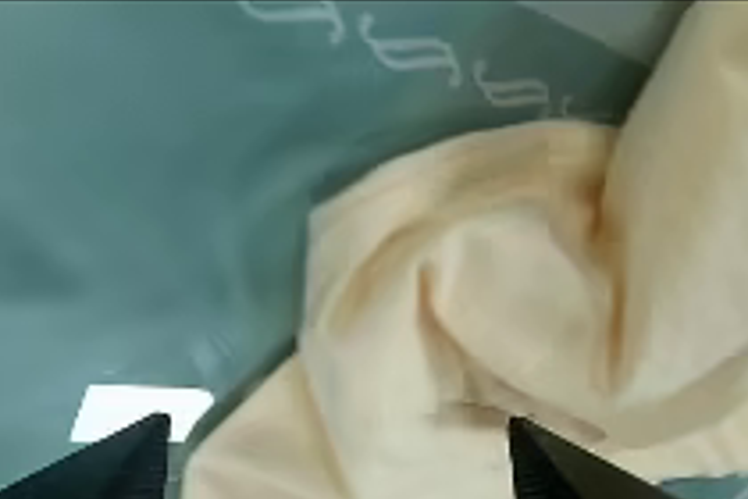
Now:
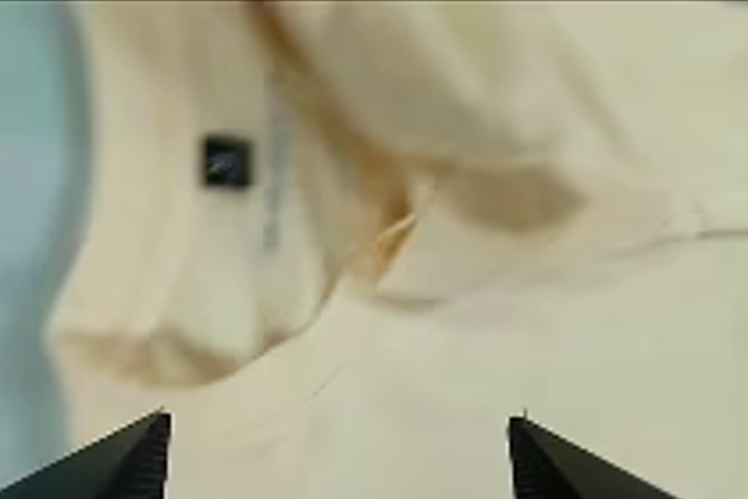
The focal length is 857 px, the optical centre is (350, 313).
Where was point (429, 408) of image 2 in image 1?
out of view
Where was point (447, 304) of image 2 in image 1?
out of view
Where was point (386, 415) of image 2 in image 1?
out of view
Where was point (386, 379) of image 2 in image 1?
out of view
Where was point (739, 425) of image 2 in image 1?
out of view
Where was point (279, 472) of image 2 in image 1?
out of view
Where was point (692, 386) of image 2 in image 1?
out of view
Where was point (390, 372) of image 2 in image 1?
out of view
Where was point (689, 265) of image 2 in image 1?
out of view
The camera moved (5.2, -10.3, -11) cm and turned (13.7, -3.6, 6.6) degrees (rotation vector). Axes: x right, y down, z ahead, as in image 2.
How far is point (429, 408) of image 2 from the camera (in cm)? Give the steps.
Match in image 1: out of view, so can't triangulate
Depth by eye ≈ 33.6 cm
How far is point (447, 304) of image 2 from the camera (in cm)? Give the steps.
Match in image 1: out of view, so can't triangulate
Depth by eye ≈ 32.8 cm
